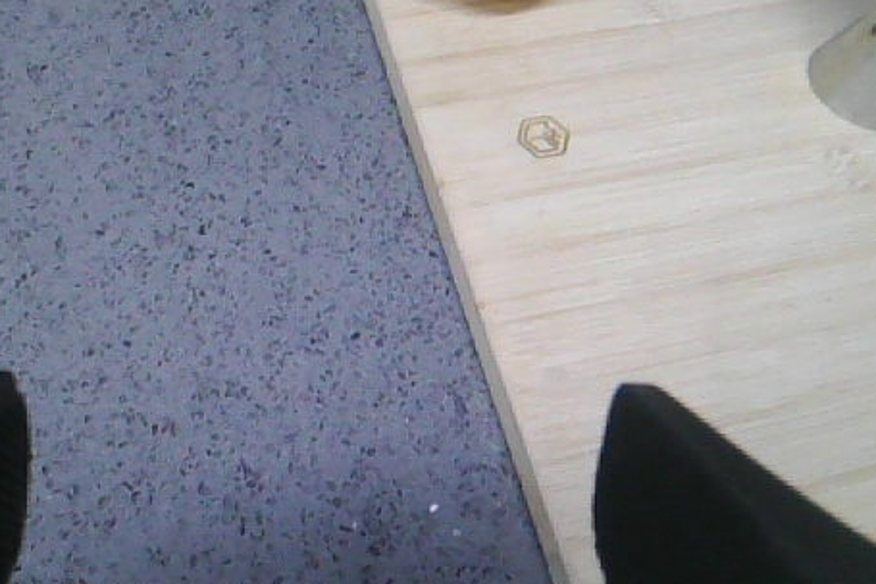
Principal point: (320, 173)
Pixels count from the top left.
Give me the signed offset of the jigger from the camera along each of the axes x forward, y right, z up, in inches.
[12.3, 7.1, 1.3]

